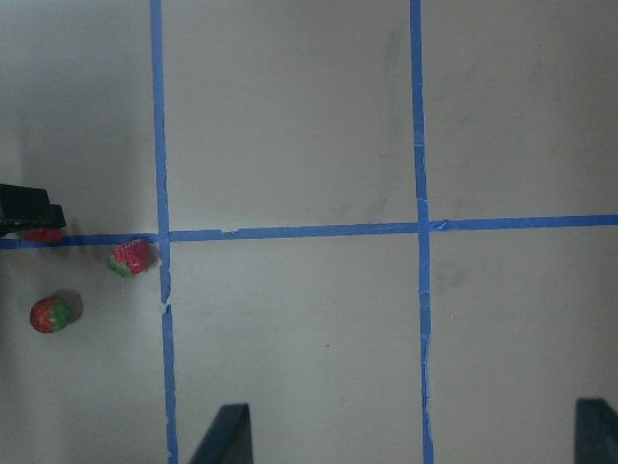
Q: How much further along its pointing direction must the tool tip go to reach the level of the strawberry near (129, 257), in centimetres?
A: 31.0 cm.
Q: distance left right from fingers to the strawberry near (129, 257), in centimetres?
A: 22.8 cm to the left.
